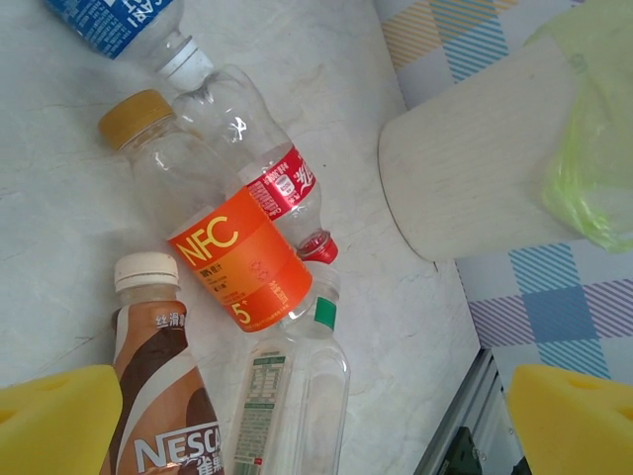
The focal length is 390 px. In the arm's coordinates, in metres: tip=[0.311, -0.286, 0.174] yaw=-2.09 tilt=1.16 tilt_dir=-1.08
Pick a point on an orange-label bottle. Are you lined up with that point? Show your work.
Orange-label bottle: pixel (238, 254)
Going straight down, the gripper lands at: (60, 404)
Offset right in the image ≈ 0.053 m
Offset up in the image ≈ 0.077 m
Image right, in the arm's axes = (cos(yaw), sin(yaw)) = (cos(-2.09), sin(-2.09)) = (-0.496, -0.868)
Image up, in the arm's axes = (-sin(yaw), cos(yaw)) = (0.868, -0.496)
Move = offset right × image right + offset up × image up = 0.053 × (-0.496, -0.868) + 0.077 × (0.868, -0.496) = (0.041, -0.084) m
New position = tip + move = (0.311, -0.286) + (0.041, -0.084) = (0.352, -0.370) m
Distance to move = √(0.041² + (-0.084)²) = 0.093 m
Lined up (within 0.02 m)? 0.093 ≥ 0.02, so no
